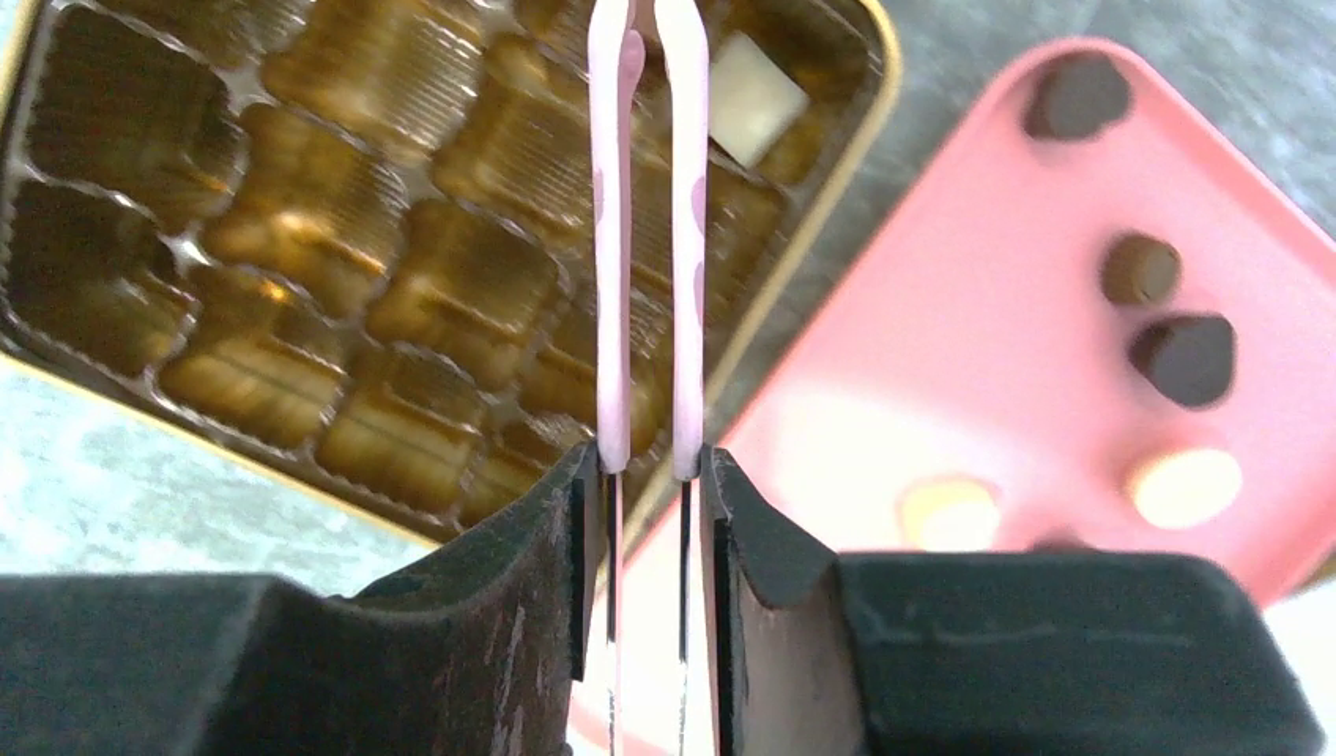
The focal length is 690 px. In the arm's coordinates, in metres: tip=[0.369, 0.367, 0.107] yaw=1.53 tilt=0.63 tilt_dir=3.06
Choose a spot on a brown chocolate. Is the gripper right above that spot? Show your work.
Brown chocolate: at (1083, 93)
Where the gripper would land: (656, 390)
Error right in the image: about 0.130 m
Error up in the image: about 0.087 m
Image right, in the arm's axes = (cos(yaw), sin(yaw)) = (cos(1.53), sin(1.53)) = (0.041, 0.999)
Image up, in the arm's axes = (-sin(yaw), cos(yaw)) = (-0.999, 0.041)
Move = error right * image right + error up * image up = 0.130 * (0.041, 0.999) + 0.087 * (-0.999, 0.041) = (-0.082, 0.133) m
Goal = tip + move = (0.369, 0.367) + (-0.082, 0.133) = (0.287, 0.500) m
Length of the move = sqrt((-0.082)^2 + 0.133^2) = 0.156 m
Lined up (within 0.02 m)? 0.156 >= 0.02, so no
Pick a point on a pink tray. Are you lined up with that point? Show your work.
Pink tray: at (953, 374)
Where the gripper would land: (656, 390)
Error right in the image: about 0.106 m
Error up in the image: about -0.005 m (measured in the arm's xy plane; from this camera angle, the point appears above the landing spot)
Image right, in the arm's axes = (cos(yaw), sin(yaw)) = (cos(1.53), sin(1.53)) = (0.041, 0.999)
Image up, in the arm's axes = (-sin(yaw), cos(yaw)) = (-0.999, 0.041)
Move = error right * image right + error up * image up = 0.106 * (0.041, 0.999) + (-0.005) * (-0.999, 0.041) = (0.009, 0.106) m
Goal = tip + move = (0.369, 0.367) + (0.009, 0.106) = (0.378, 0.473) m
Length of the move = sqrt(0.009^2 + 0.106^2) = 0.106 m
Lined up (within 0.02 m)? 0.106 >= 0.02, so no
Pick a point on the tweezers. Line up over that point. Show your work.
Tweezers: at (615, 38)
Where the gripper would land: (656, 390)
Error right in the image: about -0.006 m
Error up in the image: about 0.083 m
Image right, in the arm's axes = (cos(yaw), sin(yaw)) = (cos(1.53), sin(1.53)) = (0.041, 0.999)
Image up, in the arm's axes = (-sin(yaw), cos(yaw)) = (-0.999, 0.041)
Move = error right * image right + error up * image up = -0.006 * (0.041, 0.999) + 0.083 * (-0.999, 0.041) = (-0.083, -0.003) m
Goal = tip + move = (0.369, 0.367) + (-0.083, -0.003) = (0.286, 0.364) m
Length of the move = sqrt((-0.083)^2 + (-0.003)^2) = 0.083 m
Already lined up (within 0.02 m)? 0.083 >= 0.02, so no
